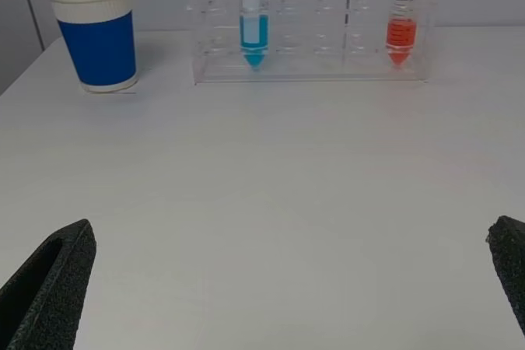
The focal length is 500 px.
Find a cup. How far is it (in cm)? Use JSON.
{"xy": [92, 0], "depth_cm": 44.4}
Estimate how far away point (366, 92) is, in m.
0.498
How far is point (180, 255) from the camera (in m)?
0.324
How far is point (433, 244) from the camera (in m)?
0.326
